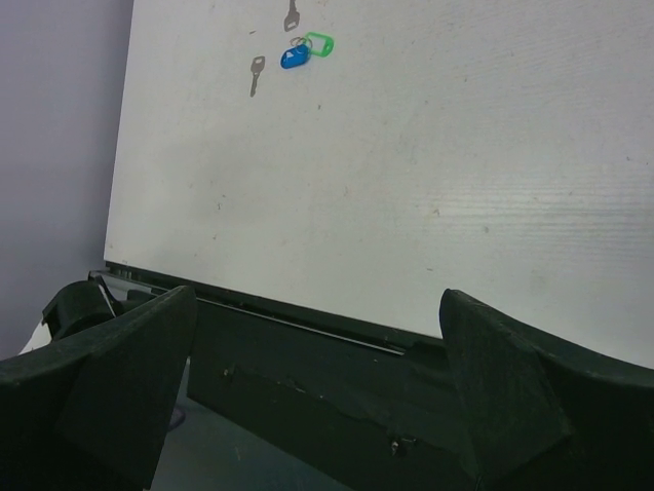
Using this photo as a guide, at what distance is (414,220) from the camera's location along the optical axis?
363mm

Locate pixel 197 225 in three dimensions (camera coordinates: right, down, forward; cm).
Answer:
(-18.7, -2.9, 58.5)

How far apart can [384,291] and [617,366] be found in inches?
11.82

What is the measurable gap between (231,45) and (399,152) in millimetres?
339

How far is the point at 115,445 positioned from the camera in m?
0.091

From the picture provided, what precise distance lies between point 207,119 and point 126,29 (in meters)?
0.429

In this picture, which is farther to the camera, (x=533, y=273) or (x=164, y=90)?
(x=164, y=90)

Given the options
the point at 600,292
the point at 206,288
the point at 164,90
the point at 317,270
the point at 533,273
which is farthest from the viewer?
the point at 164,90

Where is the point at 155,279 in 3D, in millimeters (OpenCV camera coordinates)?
(-281, 56, 659)

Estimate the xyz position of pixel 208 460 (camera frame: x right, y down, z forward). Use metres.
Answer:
(-0.155, 0.283, 0.527)

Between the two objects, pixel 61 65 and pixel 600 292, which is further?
pixel 61 65

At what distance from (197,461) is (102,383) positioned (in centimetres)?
54.1

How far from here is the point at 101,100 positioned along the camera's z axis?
800 millimetres

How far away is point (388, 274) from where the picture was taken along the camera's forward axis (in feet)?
1.236

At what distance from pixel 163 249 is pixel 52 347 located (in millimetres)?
587

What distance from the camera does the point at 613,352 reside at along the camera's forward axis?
26.4 centimetres

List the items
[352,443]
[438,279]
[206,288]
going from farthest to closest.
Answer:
1. [206,288]
2. [352,443]
3. [438,279]

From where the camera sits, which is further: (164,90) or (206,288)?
(164,90)

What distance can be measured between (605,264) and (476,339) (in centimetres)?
21.2

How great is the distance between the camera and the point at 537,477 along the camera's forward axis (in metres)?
0.084

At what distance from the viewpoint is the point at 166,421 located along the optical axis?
0.397 ft

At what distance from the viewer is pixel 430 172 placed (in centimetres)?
35.6

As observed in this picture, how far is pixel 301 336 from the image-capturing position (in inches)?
17.42
